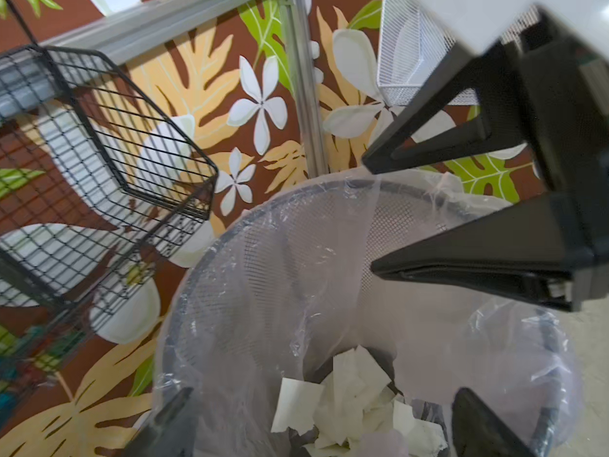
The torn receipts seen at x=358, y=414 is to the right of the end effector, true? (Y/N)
Y
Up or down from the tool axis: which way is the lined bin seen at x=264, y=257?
down
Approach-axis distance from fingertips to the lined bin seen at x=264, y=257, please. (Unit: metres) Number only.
0.187
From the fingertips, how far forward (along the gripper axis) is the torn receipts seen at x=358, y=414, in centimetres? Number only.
17.5
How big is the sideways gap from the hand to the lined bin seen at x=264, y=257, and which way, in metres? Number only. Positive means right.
-0.055
